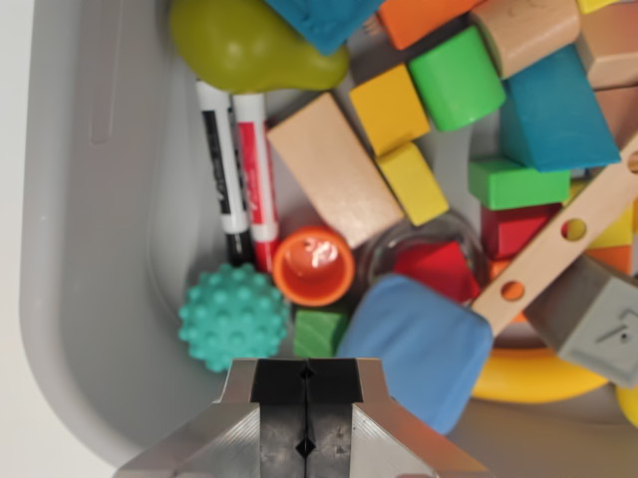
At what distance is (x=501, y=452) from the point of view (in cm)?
31.8

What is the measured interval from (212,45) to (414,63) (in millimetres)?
110

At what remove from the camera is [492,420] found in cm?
34.2

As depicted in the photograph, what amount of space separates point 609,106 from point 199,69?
23.2 centimetres

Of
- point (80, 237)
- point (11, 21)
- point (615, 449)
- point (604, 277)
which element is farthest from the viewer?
point (615, 449)

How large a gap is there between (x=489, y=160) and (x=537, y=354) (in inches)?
5.45

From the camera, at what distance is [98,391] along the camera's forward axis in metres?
0.259

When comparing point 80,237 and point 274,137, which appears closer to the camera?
point 80,237

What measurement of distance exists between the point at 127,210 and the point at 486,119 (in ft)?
0.729

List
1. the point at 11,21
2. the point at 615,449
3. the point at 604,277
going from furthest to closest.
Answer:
the point at 615,449, the point at 11,21, the point at 604,277

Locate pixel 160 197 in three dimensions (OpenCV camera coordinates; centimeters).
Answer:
(-10.4, -2.7, 32.0)

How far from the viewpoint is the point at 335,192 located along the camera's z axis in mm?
311

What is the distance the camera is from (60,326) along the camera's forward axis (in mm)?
238

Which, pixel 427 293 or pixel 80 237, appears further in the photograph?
pixel 427 293

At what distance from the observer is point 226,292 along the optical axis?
297mm

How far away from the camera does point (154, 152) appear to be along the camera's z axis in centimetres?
29.7

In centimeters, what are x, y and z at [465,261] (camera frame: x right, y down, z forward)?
(9.3, 1.4, 33.6)

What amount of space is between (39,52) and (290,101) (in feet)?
0.484

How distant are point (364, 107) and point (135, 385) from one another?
20.1 cm

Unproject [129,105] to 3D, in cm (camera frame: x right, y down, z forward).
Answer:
(-9.8, -6.8, 25.3)

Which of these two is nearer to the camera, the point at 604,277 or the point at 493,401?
the point at 604,277

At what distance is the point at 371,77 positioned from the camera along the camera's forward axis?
1.015 ft

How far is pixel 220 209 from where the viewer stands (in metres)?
0.321
